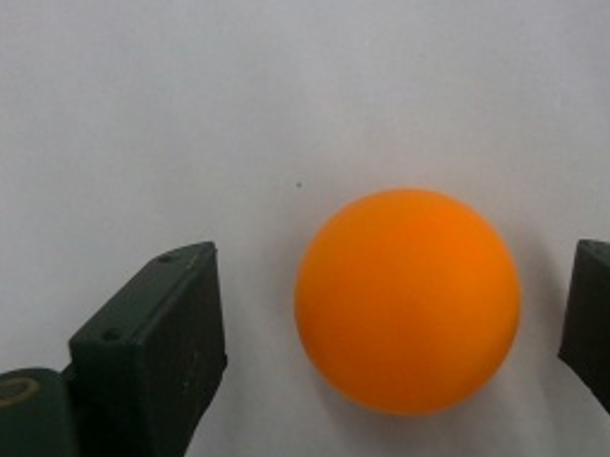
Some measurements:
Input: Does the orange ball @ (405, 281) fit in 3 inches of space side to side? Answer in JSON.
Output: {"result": true}
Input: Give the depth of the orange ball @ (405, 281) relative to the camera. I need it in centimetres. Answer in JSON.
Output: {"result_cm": 8.3}
